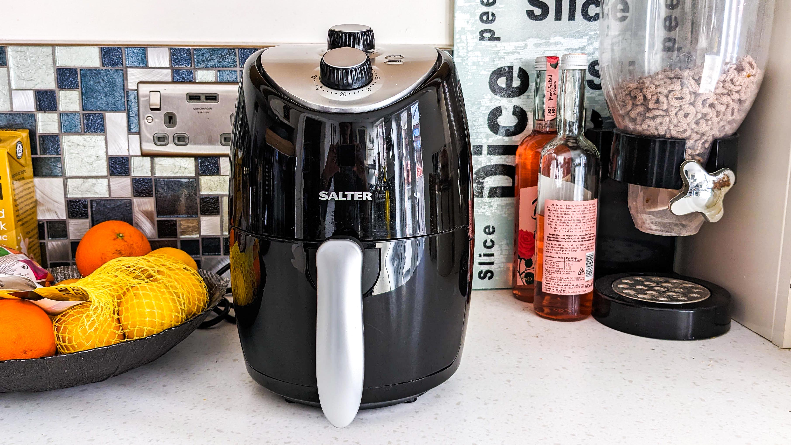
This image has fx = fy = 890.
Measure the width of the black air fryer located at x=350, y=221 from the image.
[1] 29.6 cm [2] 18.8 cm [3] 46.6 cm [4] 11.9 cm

[2] 18.8 cm

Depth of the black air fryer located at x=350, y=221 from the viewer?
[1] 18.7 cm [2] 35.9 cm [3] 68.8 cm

[3] 68.8 cm

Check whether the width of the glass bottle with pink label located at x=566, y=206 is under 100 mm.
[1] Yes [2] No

[1] Yes

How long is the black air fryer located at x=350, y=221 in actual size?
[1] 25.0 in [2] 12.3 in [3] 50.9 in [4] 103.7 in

[2] 12.3 in

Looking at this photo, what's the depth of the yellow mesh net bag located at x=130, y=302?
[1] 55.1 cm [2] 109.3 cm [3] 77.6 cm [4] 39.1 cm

[3] 77.6 cm

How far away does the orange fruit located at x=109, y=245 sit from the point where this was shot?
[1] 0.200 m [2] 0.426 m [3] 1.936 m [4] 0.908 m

[4] 0.908 m

